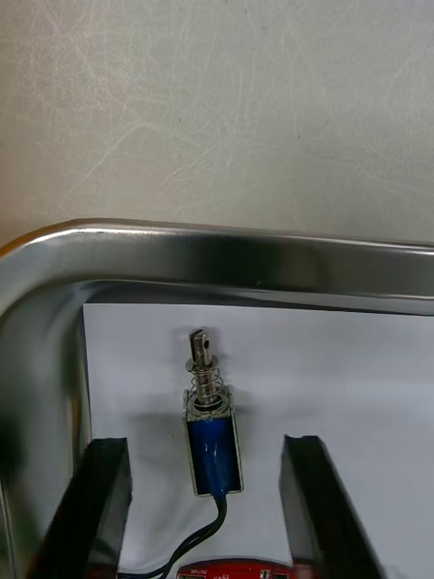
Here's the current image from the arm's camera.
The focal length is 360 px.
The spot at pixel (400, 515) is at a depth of 129 mm.
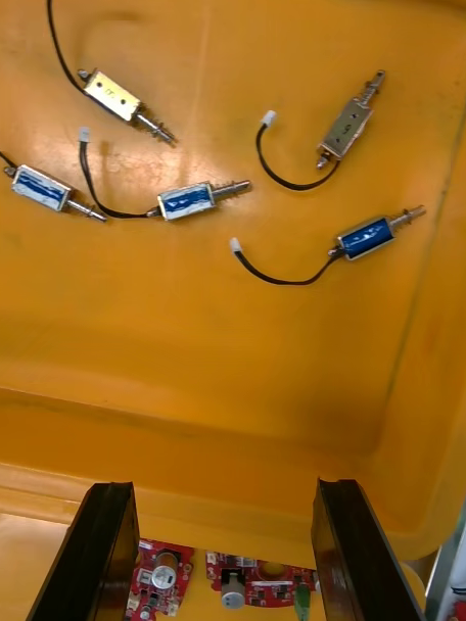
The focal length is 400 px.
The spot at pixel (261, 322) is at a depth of 250 mm.
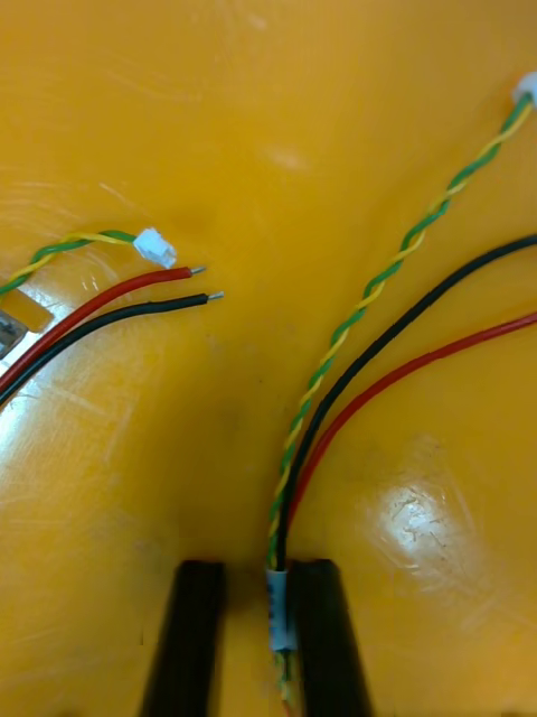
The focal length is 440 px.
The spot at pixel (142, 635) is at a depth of 104 mm.
